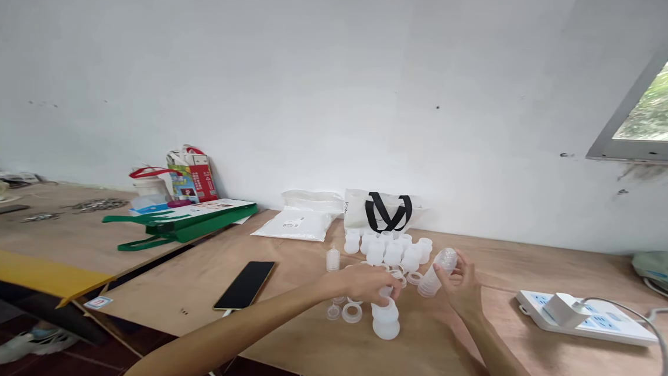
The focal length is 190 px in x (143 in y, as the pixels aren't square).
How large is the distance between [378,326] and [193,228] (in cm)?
70.7

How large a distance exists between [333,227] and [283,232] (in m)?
0.200

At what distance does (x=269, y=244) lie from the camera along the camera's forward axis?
657 millimetres

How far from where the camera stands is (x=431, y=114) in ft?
1.983

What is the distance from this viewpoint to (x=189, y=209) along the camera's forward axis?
2.588ft

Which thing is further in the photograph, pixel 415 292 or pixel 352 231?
pixel 352 231

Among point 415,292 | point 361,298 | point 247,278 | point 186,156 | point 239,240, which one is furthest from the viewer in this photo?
point 186,156

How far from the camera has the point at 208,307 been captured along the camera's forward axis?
0.421 metres

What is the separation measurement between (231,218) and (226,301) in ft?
1.528

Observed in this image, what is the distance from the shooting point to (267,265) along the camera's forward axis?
543mm

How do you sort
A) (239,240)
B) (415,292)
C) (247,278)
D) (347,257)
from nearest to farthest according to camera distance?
(415,292)
(247,278)
(347,257)
(239,240)

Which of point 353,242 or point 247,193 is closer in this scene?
point 353,242

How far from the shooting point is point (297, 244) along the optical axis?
651 millimetres

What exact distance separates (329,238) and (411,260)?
0.309m

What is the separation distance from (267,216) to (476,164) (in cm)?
87.5

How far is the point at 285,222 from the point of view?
758 mm

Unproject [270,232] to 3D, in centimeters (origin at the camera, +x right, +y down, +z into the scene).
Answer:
(-23.2, 22.1, 70.9)

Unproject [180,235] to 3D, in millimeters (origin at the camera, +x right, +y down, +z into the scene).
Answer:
(-512, 216, 672)

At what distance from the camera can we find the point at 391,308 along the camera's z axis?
1.017ft

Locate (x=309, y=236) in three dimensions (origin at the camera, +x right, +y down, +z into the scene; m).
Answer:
(-0.084, 0.227, 0.656)

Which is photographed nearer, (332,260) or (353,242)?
(332,260)

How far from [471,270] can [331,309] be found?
315 millimetres

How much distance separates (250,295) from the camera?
43.9 cm
